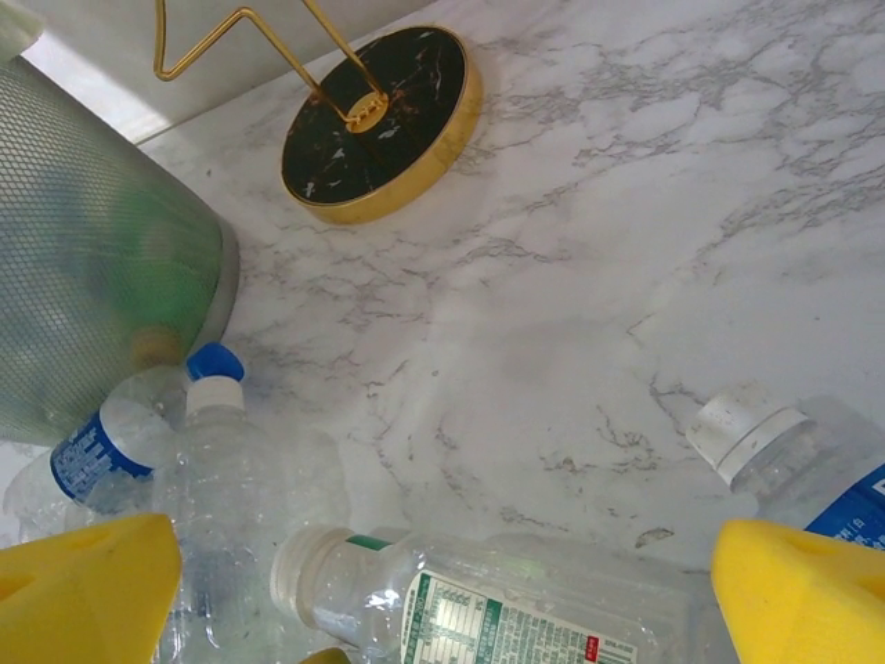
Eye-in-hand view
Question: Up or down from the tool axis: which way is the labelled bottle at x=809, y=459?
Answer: The gripper should go down.

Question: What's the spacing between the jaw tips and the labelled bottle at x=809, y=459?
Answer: That's about 12.6 centimeters.

